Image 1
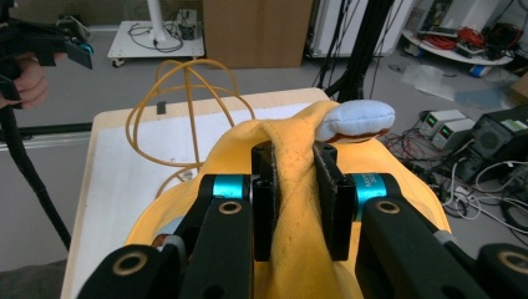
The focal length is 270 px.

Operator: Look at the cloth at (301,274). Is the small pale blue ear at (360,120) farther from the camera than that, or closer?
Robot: farther
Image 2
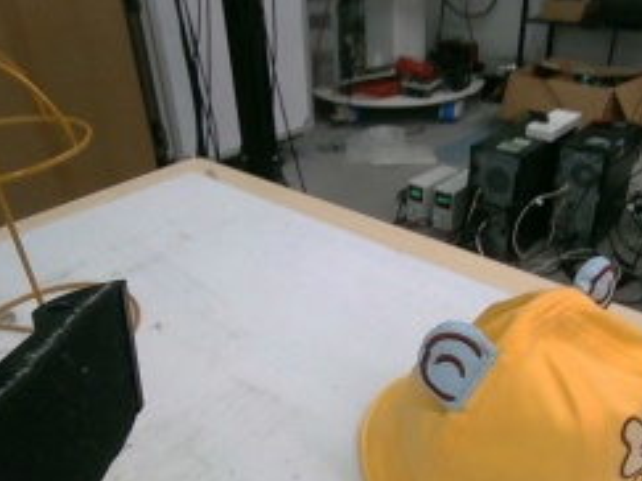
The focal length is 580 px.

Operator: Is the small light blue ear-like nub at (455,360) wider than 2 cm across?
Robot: Yes
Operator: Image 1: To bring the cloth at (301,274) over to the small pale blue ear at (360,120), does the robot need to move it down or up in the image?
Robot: up
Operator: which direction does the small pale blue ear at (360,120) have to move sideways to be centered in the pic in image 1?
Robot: left
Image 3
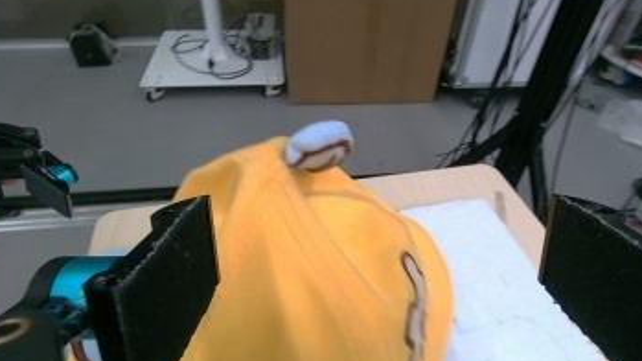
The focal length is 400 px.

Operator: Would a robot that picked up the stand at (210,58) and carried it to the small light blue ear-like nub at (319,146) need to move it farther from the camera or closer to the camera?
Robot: closer
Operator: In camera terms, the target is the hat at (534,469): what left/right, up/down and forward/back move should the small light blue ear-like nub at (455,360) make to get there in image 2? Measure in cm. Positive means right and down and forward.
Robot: +3.7, +5.2, -1.2
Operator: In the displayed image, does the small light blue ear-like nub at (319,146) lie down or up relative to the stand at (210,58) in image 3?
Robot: down
